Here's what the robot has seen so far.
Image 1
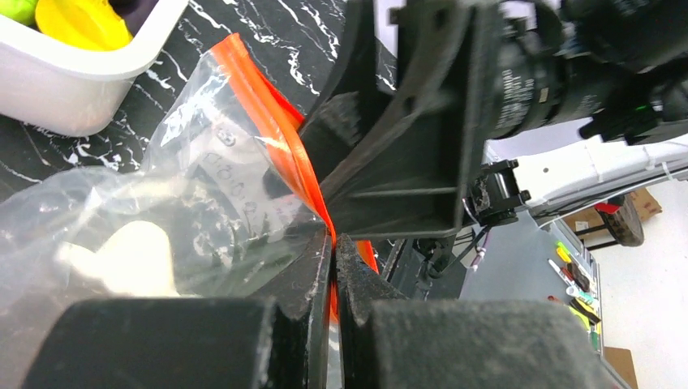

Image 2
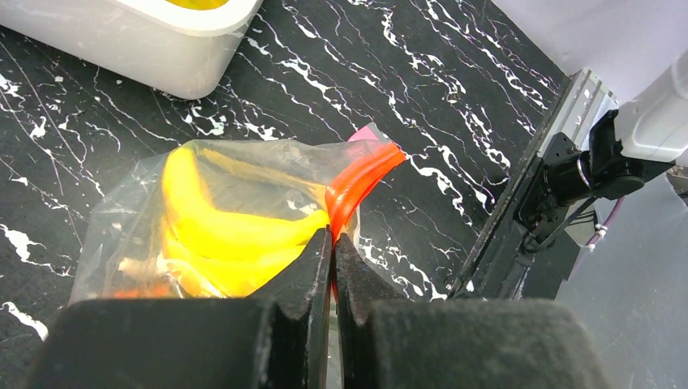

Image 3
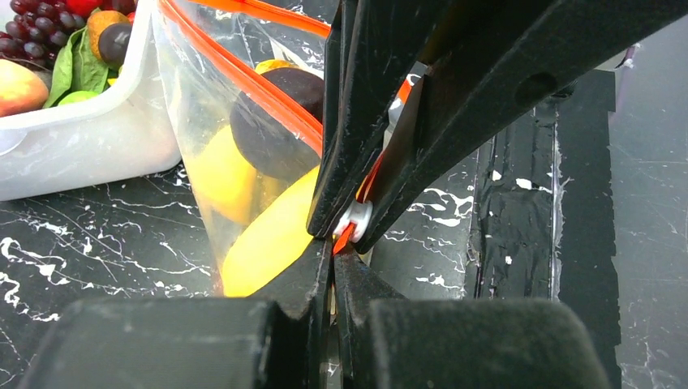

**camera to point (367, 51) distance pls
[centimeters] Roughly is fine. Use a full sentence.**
The distance between the lens and point (367, 51) is 8 cm.

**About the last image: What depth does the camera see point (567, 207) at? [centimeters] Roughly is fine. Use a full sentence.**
Seen from the camera, point (567, 207) lies at a depth of 36 cm.

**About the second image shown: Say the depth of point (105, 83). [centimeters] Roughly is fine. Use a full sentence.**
The distance between the lens and point (105, 83) is 34 cm.

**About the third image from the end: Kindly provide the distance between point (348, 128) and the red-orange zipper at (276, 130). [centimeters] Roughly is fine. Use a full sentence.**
The estimated distance from the red-orange zipper at (276, 130) to point (348, 128) is 8 cm.

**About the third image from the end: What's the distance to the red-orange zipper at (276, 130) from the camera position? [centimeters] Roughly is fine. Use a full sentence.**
From the lens, the red-orange zipper at (276, 130) is about 13 cm away.

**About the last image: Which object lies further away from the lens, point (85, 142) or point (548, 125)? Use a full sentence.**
Of the two, point (85, 142) and point (548, 125), the farther is point (548, 125).

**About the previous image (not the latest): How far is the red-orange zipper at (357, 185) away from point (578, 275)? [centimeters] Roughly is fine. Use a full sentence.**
The real-world distance between the red-orange zipper at (357, 185) and point (578, 275) is approximately 49 cm.

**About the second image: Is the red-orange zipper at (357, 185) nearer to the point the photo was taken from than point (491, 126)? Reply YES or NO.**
YES.

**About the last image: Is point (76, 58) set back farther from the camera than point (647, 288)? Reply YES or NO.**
YES.

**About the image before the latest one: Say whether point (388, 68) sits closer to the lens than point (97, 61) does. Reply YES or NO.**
NO.

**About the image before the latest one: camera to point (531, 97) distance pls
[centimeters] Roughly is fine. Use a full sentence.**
The camera sees point (531, 97) at a depth of 57 cm.

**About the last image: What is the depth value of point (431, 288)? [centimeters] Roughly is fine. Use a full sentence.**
Point (431, 288) is at a depth of 34 cm.

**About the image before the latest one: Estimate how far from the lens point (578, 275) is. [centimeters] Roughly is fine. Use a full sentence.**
Relative to the camera, point (578, 275) sits at a depth of 49 cm.

